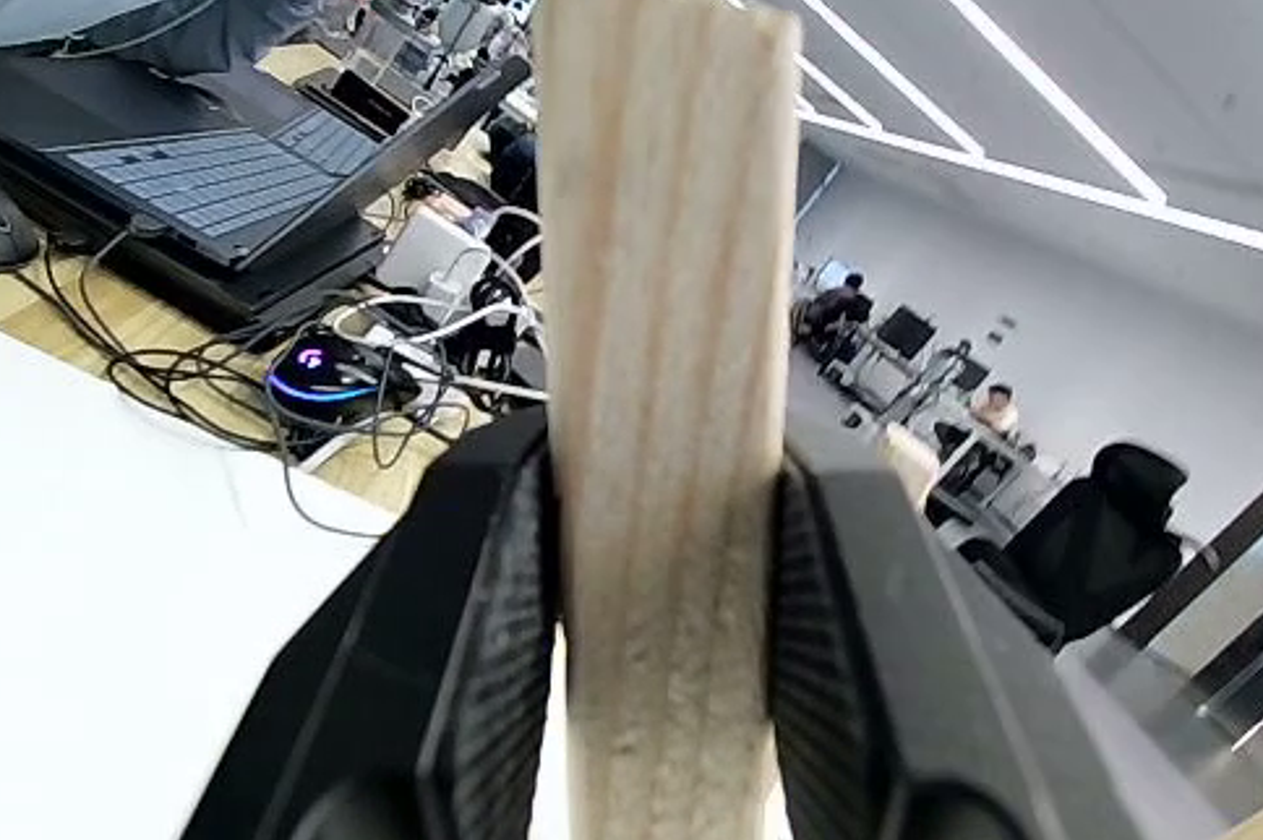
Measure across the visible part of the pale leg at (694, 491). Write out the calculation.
Real size ≈ 2.2 cm
Opposite edges: (557, 491), (773, 491)
Size in pixels = 773 − 557 = 216 px
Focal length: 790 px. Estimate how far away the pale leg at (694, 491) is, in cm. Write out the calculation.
Depth = focal length × real size / size in pixels = 790 × 2.2 / 216 = 8.0 cm
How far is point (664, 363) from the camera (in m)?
0.07
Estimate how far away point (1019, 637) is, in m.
0.06
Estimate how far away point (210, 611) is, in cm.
33.7
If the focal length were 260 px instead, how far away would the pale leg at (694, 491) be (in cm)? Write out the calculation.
Depth = focal length × real size / size in pixels = 260 × 2.2 / 216 = 2.6 cm
